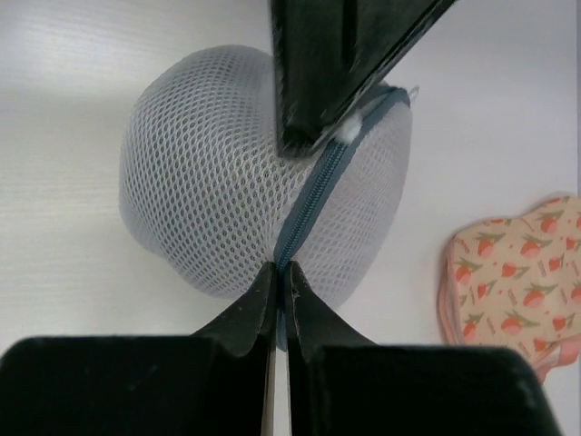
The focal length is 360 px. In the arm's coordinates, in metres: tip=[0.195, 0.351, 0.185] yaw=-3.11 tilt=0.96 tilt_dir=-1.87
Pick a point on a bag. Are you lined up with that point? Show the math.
Bag: at (211, 200)
Going straight down, the gripper lands at: (199, 246)
Error right in the picture ≈ -0.027 m (as if seen from straight overhead; perspective puts the point's pixel right of the landing spot)
Error up in the picture ≈ 0.028 m
Picture right, in the arm's axes = (cos(yaw), sin(yaw)) = (cos(-3.11), sin(-3.11)) = (-1.000, -0.032)
Picture up, in the arm's axes = (-sin(yaw), cos(yaw)) = (0.032, -1.000)
Move = error right × picture right + error up × picture up = -0.027 × (-1.000, -0.032) + 0.028 × (0.032, -1.000) = (0.028, -0.027) m
Goal = tip + move = (0.195, 0.351) + (0.028, -0.027) = (0.223, 0.324) m
Length of the move = √(0.028² + (-0.027)²) = 0.039 m
Lined up (within 0.02 m)? 0.039 ≥ 0.02, so no
